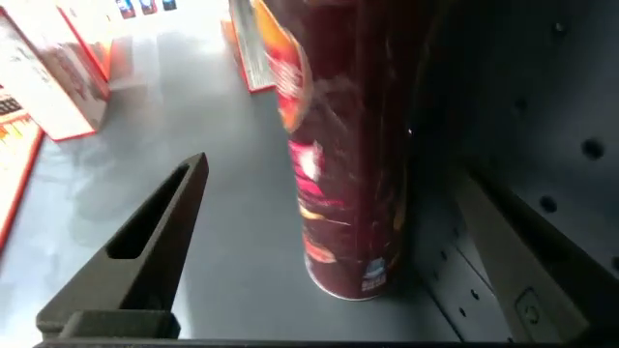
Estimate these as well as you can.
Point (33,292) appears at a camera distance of 9.8 inches.
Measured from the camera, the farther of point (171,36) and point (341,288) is point (171,36).
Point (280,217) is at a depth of 11.3 inches.
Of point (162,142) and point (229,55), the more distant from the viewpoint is point (229,55).
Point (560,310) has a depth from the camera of 2.8 inches.
